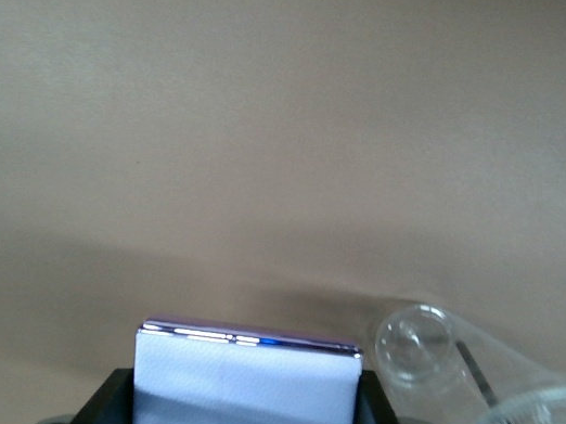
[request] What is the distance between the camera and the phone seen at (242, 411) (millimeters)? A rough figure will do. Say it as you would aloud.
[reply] One hundred thirty-one millimetres
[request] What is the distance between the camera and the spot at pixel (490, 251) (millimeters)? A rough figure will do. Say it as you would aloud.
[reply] Two hundred eighty-three millimetres
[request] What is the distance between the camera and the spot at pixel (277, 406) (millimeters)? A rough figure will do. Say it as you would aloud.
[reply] One hundred thirty millimetres
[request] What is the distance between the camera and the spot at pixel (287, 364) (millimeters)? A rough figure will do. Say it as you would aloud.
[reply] One hundred thirty millimetres
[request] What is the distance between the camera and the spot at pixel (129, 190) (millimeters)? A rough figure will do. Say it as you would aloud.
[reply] Two hundred sixty-three millimetres
